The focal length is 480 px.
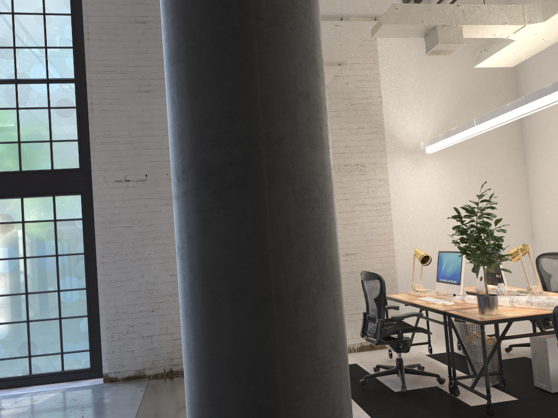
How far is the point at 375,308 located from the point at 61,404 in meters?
3.24

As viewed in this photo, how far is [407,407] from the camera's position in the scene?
4.00m

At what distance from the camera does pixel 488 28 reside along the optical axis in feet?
13.2

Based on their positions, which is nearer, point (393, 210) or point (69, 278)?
point (69, 278)

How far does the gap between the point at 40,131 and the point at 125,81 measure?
1211 mm

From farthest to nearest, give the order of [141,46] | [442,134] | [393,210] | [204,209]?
[393,210]
[141,46]
[442,134]
[204,209]

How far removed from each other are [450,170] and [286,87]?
17.9ft

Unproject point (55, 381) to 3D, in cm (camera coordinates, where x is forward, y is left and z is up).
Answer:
(563, 260, -192)

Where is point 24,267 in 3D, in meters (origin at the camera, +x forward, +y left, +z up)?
(5.69, 3.00, -0.60)

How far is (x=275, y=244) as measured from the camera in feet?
4.38

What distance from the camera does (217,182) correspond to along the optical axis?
1.35 metres

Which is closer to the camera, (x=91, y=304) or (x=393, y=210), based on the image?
(x=91, y=304)

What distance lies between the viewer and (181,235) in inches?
57.0

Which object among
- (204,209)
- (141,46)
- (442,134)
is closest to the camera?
(204,209)

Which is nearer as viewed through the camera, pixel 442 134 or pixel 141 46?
pixel 442 134

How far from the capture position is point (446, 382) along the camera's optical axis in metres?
4.58

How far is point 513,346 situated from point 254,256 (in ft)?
16.5

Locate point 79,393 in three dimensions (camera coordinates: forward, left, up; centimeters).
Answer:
(512, 211, -188)

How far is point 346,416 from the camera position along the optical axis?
144 cm

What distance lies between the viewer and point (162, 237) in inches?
224

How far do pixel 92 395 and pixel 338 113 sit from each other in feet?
14.2

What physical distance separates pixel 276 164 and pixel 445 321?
11.0 ft

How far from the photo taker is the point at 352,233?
6.08 m
